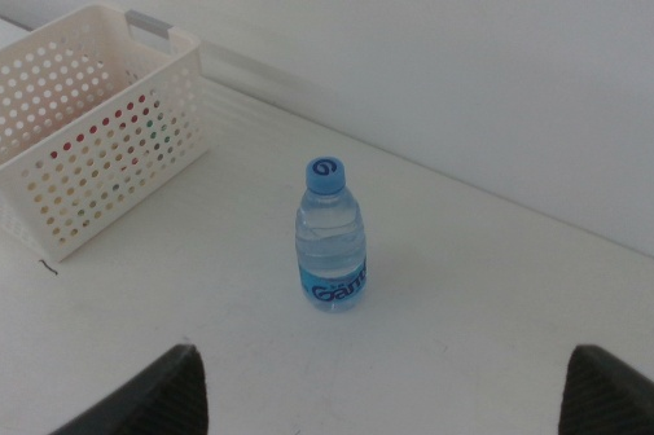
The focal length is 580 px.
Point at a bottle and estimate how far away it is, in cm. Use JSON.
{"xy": [330, 240], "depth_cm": 50.1}
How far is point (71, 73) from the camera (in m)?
0.706
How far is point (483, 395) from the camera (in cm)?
51.9
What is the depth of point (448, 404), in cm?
51.4
